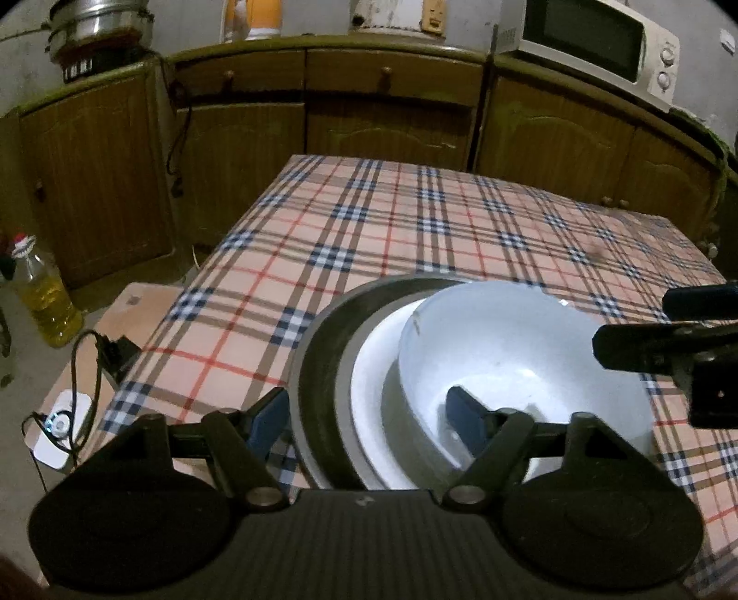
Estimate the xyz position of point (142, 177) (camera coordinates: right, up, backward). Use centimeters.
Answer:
(-60.5, 36.8, -72.4)

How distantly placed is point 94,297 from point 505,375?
1116 mm

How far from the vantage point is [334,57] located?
56.6 cm

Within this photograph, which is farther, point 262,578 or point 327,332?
point 327,332

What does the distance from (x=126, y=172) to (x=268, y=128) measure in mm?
410

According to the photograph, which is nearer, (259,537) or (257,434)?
(259,537)

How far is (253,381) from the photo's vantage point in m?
0.20

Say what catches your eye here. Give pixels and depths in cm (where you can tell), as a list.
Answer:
- microwave [590, 41]
- white plug box [60, 420]
- plaid table [415, 221]: 39.7 cm
- white plate [373, 369]: 15.9 cm
- metal plate [313, 369]: 19.2 cm
- white bowl [507, 350]: 17.9 cm

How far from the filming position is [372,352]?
16.6 centimetres

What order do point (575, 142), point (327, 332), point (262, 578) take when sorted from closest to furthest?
point (262, 578), point (327, 332), point (575, 142)

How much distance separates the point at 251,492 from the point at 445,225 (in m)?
0.39

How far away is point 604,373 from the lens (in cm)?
14.8

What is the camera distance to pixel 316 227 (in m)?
0.36

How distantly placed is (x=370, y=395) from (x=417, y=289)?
0.12m

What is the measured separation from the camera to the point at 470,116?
2.060ft

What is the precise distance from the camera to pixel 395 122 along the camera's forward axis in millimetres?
665

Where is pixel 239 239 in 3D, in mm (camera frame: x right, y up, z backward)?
(-127, 75, -320)

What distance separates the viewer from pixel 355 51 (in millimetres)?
552
